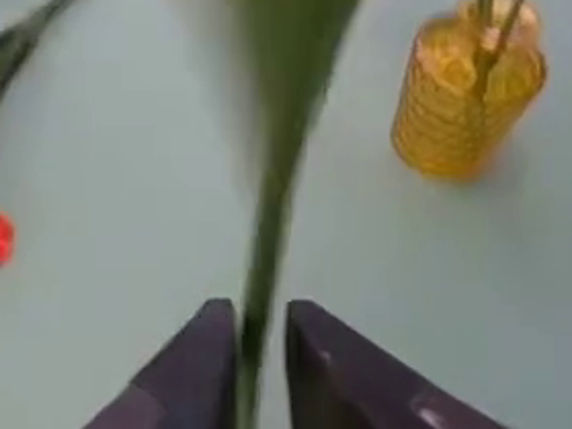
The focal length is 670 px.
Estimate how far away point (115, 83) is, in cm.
44.1
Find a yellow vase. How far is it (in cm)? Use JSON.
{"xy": [460, 111], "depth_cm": 36.1}
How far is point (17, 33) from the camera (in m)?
0.455
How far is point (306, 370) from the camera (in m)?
0.090
